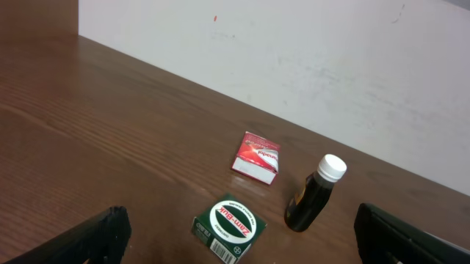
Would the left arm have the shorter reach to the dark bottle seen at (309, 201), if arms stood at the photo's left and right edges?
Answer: no
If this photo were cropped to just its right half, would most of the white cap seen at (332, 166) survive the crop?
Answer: yes
